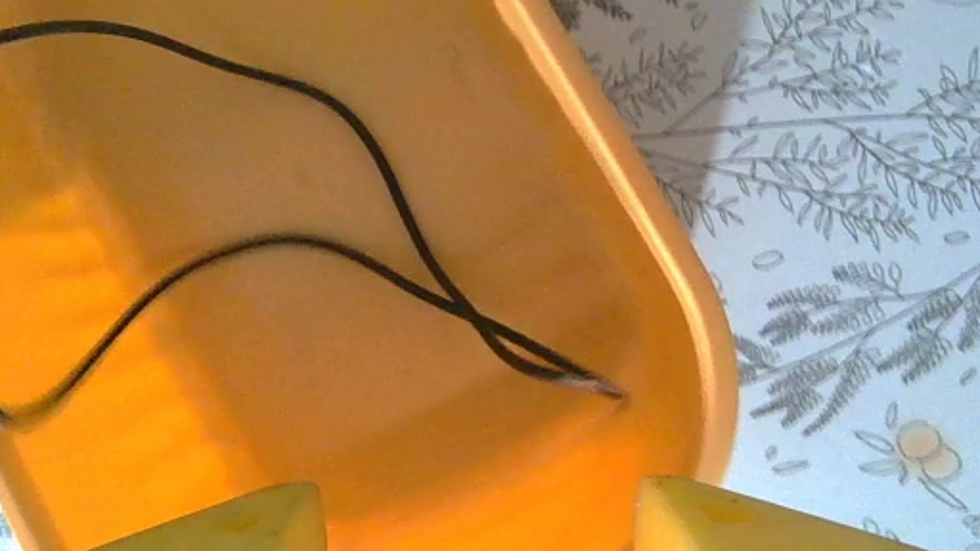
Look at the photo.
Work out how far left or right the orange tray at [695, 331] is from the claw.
43 millimeters right.

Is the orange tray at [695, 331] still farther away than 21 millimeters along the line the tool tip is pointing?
Yep.

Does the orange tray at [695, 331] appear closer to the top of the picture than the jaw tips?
Yep.

